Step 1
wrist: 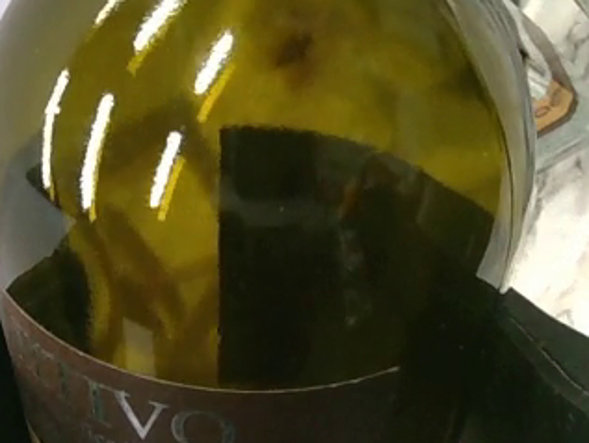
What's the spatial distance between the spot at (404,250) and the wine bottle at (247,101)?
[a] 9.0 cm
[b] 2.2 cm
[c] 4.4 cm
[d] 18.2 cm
b
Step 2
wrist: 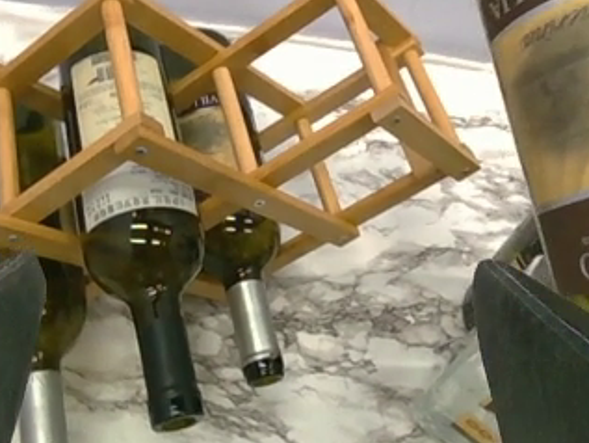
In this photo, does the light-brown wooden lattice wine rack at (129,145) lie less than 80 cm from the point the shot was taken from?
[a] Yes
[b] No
a
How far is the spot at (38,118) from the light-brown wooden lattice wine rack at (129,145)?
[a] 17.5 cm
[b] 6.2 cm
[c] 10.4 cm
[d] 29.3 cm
a
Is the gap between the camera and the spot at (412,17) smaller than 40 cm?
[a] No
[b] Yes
a
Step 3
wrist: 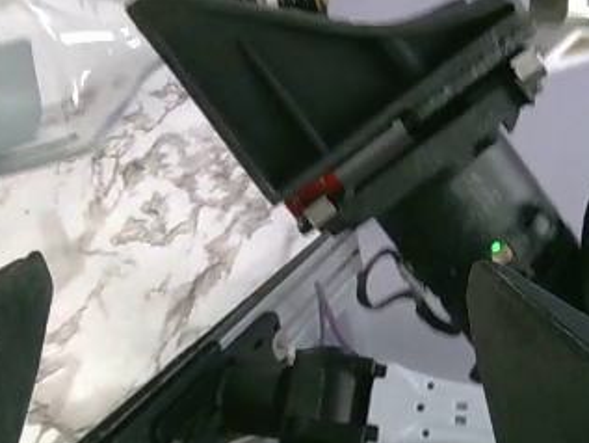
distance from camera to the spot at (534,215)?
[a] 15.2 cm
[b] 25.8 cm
b
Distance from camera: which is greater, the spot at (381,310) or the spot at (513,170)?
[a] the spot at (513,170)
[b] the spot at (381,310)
b
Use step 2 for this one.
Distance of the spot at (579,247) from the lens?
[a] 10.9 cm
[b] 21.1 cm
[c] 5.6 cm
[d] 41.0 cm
b
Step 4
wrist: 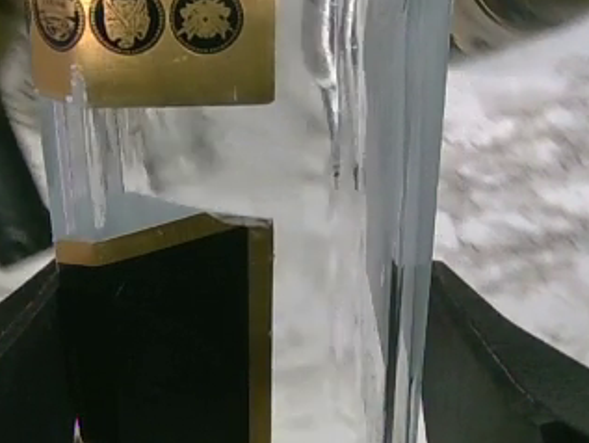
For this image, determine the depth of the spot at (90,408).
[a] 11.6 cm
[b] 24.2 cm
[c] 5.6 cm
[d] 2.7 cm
a
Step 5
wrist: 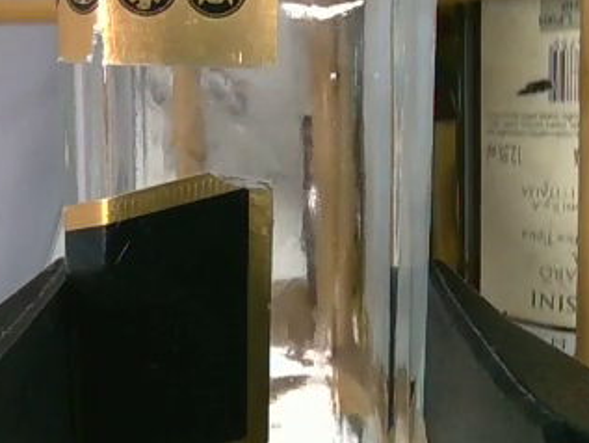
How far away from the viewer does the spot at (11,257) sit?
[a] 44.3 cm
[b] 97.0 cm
a
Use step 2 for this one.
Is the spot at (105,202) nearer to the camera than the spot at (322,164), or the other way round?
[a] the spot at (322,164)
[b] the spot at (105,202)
b
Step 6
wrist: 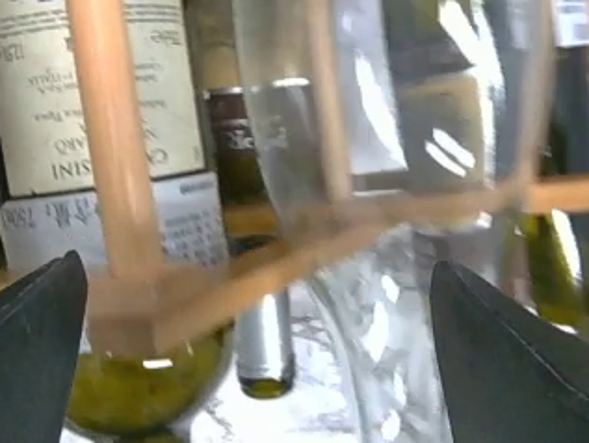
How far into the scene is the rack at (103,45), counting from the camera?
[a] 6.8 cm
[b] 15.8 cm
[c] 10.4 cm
b
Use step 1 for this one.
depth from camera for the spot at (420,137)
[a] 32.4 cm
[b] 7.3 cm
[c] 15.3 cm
b
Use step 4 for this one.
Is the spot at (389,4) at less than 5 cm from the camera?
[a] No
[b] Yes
a
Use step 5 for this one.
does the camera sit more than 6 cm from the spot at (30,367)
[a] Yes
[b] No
a
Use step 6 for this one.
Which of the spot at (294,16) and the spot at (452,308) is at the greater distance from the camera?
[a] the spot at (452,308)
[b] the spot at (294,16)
b
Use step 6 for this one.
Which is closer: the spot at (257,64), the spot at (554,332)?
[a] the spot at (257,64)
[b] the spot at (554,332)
b
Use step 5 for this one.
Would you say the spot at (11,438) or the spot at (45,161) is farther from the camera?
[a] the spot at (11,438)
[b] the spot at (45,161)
b
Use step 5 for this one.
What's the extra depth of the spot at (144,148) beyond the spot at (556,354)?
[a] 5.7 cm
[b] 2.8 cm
b
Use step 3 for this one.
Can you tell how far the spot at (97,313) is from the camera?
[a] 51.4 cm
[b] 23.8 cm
a
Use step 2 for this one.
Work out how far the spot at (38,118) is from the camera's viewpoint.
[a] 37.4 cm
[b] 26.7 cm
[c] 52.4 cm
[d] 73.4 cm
c
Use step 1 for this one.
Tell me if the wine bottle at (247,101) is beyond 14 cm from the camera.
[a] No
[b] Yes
a
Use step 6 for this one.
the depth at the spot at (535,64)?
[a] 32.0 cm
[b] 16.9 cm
b
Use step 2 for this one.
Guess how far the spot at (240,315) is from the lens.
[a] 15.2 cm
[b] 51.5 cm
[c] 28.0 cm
b
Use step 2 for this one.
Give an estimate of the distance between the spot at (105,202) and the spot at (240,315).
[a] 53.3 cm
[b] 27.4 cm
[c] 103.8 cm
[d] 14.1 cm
d
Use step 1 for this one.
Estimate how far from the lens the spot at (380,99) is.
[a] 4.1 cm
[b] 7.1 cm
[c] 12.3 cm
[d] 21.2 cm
b
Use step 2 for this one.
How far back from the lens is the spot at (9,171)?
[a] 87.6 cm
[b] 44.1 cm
b
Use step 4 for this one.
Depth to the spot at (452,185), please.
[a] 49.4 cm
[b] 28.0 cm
a
